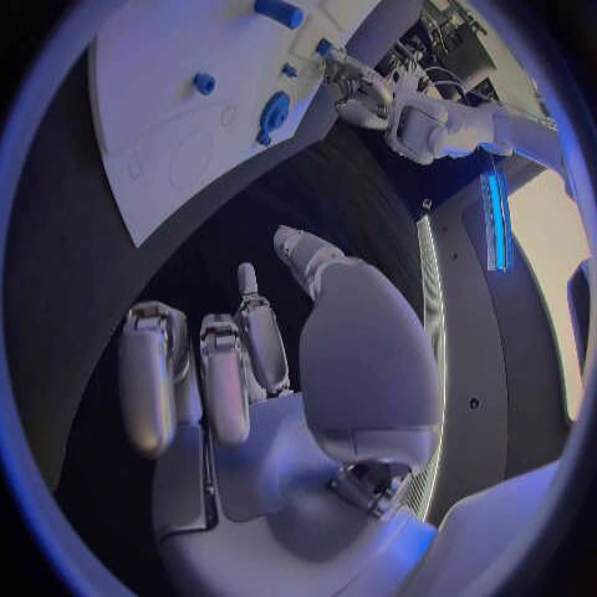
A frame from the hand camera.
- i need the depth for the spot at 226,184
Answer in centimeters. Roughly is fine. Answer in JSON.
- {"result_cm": 27}
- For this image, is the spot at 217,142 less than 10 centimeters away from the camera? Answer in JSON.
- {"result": false}
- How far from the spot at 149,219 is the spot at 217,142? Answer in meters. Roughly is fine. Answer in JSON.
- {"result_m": 0.11}
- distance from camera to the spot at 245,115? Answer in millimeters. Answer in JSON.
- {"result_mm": 163}
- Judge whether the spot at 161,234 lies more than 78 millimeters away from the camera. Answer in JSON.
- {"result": true}
